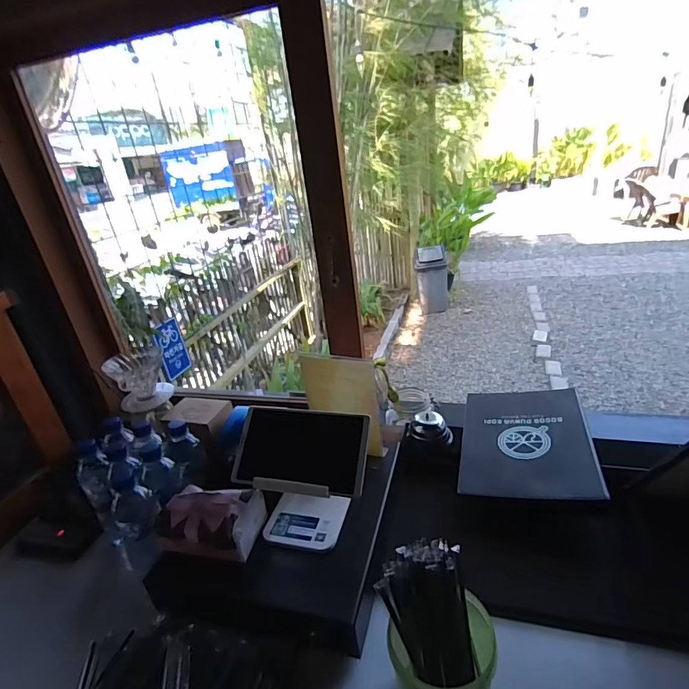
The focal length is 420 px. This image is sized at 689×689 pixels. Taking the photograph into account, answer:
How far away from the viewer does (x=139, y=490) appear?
67.6 centimetres

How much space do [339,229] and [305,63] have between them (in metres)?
0.270

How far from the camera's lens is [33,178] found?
877 mm

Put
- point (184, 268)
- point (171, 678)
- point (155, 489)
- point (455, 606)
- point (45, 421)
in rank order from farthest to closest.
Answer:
point (184, 268), point (45, 421), point (155, 489), point (171, 678), point (455, 606)

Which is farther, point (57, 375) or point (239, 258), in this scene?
point (239, 258)

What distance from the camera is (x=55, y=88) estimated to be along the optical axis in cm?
149.9

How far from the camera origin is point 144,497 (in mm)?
678

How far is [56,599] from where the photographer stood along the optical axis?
2.554ft

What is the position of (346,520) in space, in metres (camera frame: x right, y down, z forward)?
(0.004, 0.286, 0.678)

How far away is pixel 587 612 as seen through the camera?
600mm

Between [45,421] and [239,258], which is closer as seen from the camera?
[45,421]

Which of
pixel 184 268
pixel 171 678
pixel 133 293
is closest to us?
pixel 171 678

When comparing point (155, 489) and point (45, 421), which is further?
point (45, 421)

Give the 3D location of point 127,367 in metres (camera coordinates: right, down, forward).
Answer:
(-0.447, 0.047, 0.869)

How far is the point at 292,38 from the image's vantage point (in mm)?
679

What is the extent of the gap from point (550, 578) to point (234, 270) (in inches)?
99.68

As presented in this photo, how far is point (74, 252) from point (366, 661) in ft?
3.236

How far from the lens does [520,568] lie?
0.656 m

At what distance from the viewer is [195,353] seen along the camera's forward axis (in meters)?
2.438

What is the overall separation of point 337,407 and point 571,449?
0.434 metres

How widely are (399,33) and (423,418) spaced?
2.369 metres

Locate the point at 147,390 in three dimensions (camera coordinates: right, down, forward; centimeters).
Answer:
(-41.1, 9.6, 87.7)

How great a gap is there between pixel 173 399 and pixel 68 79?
4.582 ft
